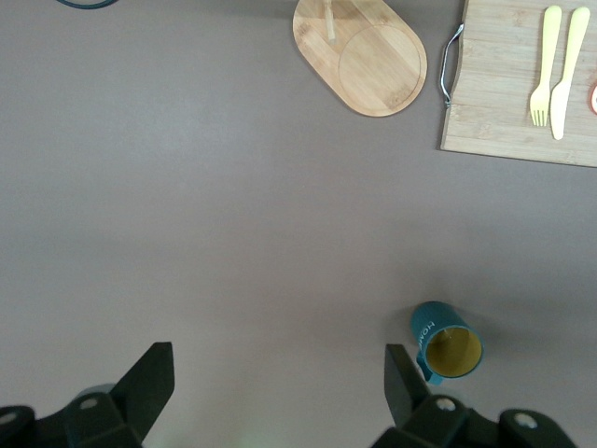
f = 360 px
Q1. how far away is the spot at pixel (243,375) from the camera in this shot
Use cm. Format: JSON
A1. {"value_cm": 62.8}

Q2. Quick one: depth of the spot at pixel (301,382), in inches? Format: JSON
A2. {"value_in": 24.6}

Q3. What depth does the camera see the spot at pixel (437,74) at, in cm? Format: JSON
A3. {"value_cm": 53.4}

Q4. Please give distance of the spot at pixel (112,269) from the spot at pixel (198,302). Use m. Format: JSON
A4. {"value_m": 0.156}

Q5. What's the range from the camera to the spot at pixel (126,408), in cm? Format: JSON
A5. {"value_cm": 11.4}

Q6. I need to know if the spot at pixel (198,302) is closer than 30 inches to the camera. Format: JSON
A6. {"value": true}

